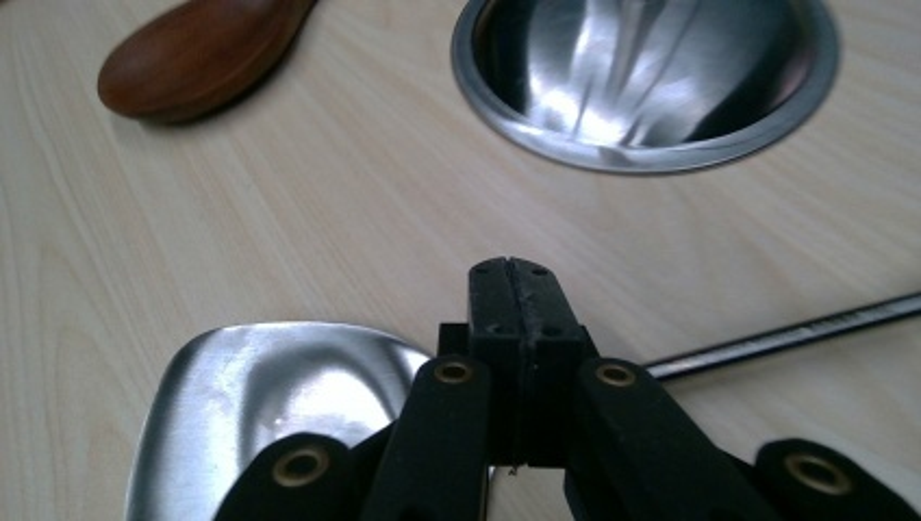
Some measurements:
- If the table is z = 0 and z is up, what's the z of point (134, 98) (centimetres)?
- approx. 1.6 centimeters
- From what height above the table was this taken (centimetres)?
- approx. 13.4 centimeters
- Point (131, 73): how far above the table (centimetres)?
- approx. 1.8 centimeters
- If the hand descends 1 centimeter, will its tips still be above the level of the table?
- yes
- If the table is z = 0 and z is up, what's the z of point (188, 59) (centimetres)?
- approx. 1.6 centimeters
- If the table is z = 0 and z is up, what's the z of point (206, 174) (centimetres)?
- approx. 0.0 centimeters
